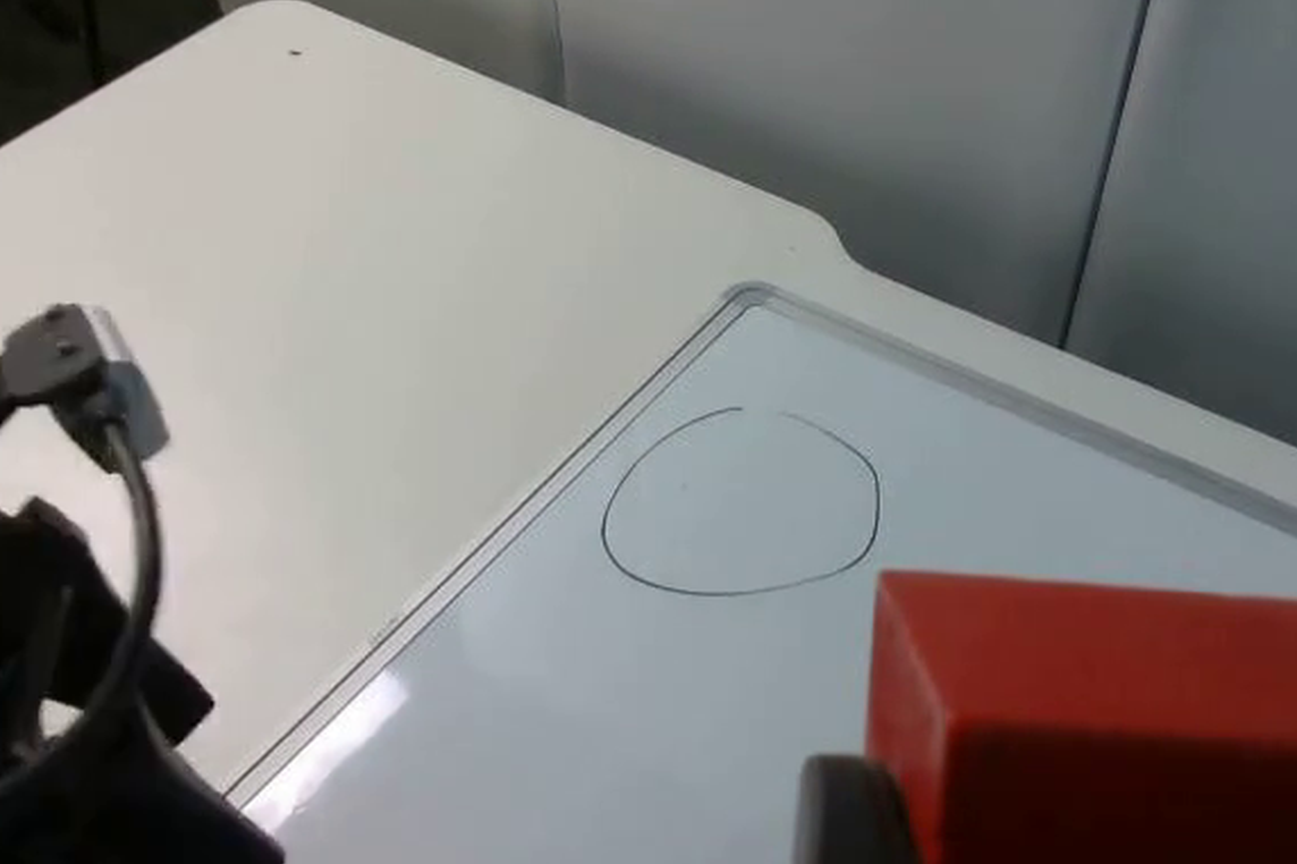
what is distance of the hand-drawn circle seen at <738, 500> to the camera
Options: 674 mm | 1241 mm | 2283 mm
674 mm
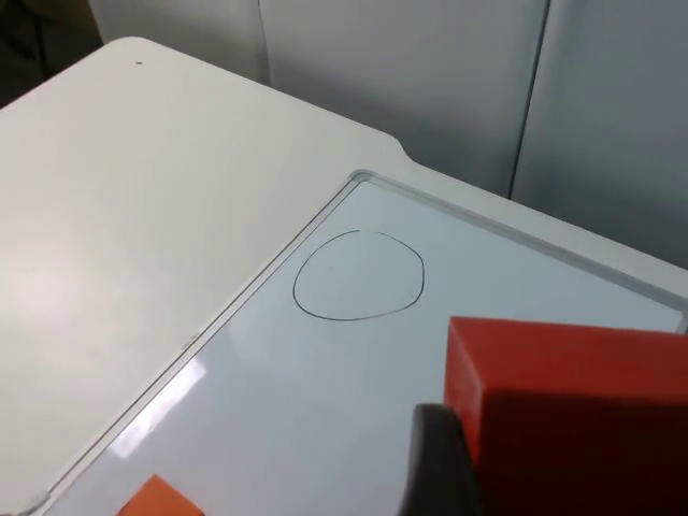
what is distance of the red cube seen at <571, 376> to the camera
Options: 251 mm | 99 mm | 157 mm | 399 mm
99 mm
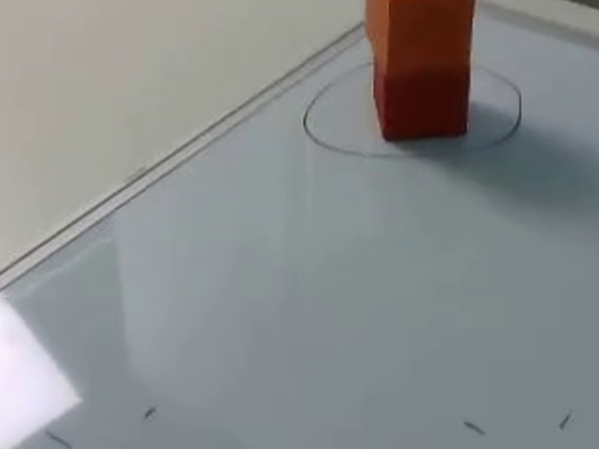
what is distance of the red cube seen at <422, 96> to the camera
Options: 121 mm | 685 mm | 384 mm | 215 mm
685 mm
